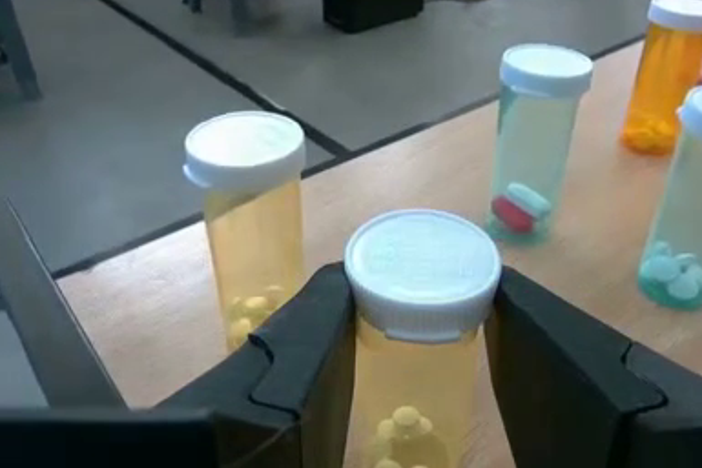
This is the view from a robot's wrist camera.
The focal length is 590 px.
To widen the gap between the yellow medicine bottle at pixel (422, 263) and the white round cap at pixel (245, 144) by moving only the white round cap at pixel (245, 144), should it be shoved left or right in the image?
left

For a person standing opposite the camera and facing it, which side of the yellow medicine bottle at pixel (422, 263) is the white round cap at pixel (245, 144) on from their point of view, right or left?
right

